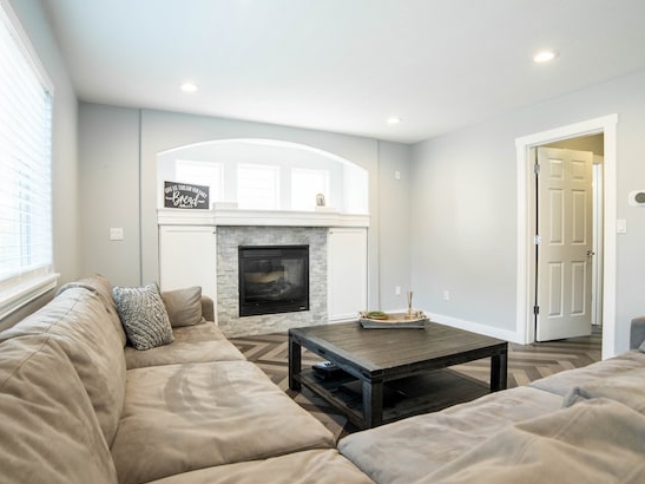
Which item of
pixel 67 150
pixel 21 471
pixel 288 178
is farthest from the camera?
pixel 288 178

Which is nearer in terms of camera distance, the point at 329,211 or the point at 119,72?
the point at 119,72

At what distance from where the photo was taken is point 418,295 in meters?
5.40

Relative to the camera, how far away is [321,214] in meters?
4.77

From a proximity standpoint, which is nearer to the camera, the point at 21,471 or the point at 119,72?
the point at 21,471

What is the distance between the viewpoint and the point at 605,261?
3301 mm

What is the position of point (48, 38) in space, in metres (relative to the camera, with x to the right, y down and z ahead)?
(-1.66, -1.24, 2.42)

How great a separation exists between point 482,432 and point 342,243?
3.78 m

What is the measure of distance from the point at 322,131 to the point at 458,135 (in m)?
1.63

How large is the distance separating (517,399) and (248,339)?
3222 millimetres

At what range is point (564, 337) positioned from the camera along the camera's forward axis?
4240 mm

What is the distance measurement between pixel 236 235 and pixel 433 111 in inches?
97.9

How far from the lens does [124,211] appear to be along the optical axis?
395cm

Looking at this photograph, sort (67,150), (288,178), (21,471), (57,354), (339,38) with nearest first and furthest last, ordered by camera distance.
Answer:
(21,471), (57,354), (339,38), (67,150), (288,178)

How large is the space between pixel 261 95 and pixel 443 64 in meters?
1.60

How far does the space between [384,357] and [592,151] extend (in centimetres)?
423

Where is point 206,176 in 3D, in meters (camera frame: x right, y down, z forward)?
(-1.70, -0.97, 5.85)

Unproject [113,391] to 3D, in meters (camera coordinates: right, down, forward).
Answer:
(-0.68, 0.49, 1.30)

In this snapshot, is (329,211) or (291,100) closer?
(291,100)

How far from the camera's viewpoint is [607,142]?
327cm

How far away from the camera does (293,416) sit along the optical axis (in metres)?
1.42

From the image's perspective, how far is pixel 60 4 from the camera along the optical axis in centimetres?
222

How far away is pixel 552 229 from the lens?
4134mm
